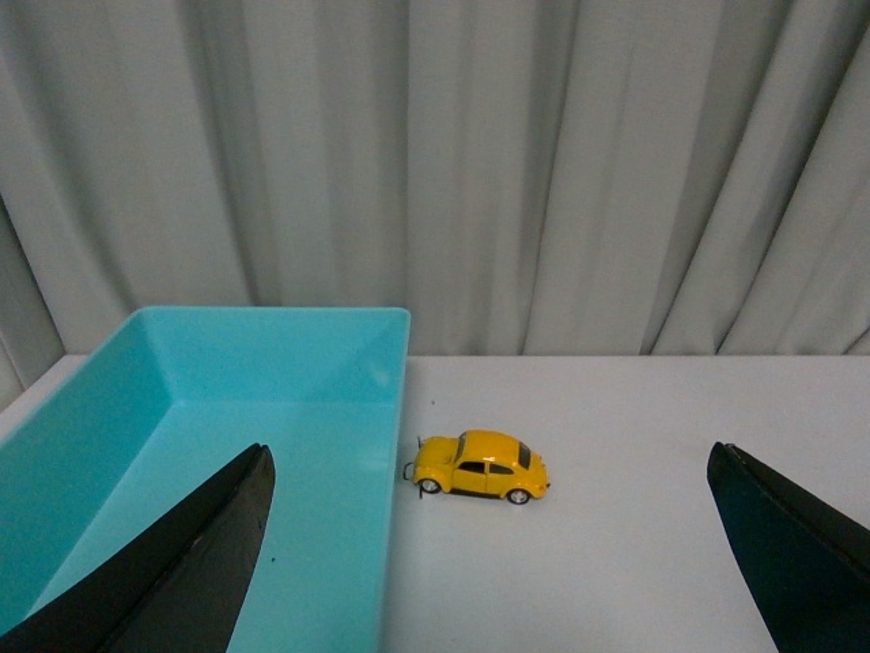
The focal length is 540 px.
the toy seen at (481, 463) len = 10.4cm
